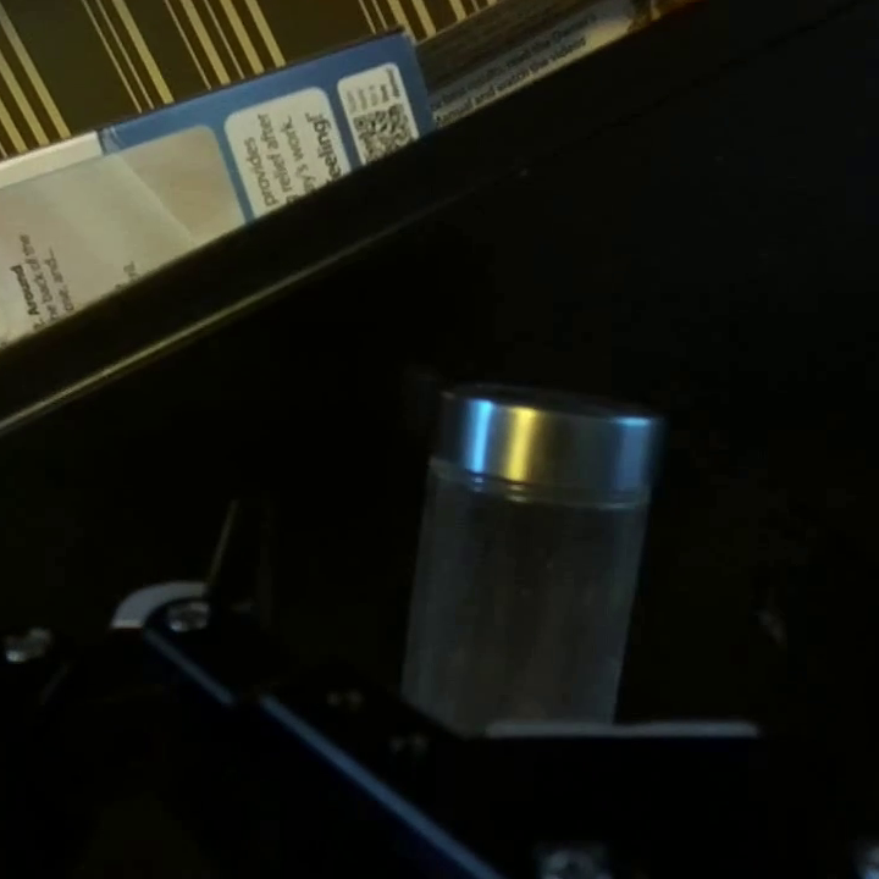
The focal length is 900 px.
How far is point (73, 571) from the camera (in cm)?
19.4
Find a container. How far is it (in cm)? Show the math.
Position in the image: (531, 586)
Opposite edges: (417, 546), (637, 581)
Size in pixels = sqrt((637 - 417)^2 + (581 - 546)^2) = 223 px
Physical size ≈ 4.1 cm
Depth = focal length * physical size / size in pixels = 900 * 4.1 / 223 = 16.5 cm
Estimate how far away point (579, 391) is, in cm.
19.8
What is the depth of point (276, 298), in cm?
18.8
